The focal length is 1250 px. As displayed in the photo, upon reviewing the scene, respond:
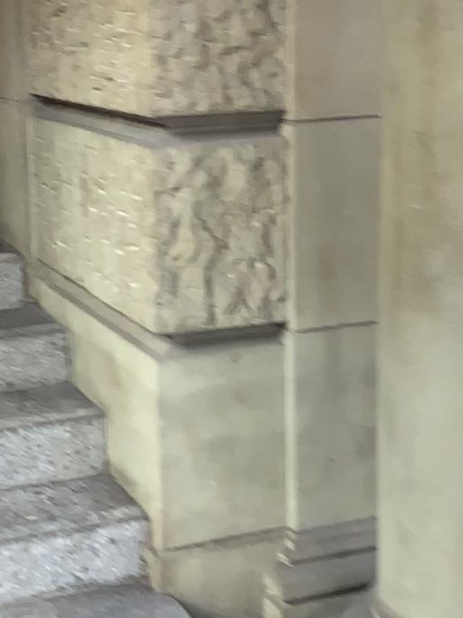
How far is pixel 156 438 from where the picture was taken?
299 cm

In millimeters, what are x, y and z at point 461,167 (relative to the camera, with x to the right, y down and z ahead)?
(446, -276, 2453)

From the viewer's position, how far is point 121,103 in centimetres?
295

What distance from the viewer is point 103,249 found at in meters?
3.17

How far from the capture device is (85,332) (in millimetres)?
3383

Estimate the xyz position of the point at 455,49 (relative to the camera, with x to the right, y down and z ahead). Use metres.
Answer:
(0.43, -0.50, 2.40)

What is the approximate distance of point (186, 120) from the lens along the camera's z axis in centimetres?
283

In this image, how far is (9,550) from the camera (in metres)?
2.99

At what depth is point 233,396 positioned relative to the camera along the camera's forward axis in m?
3.04

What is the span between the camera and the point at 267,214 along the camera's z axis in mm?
2974

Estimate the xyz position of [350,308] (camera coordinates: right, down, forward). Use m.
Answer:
(0.29, 0.00, 3.08)

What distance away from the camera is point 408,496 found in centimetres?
264
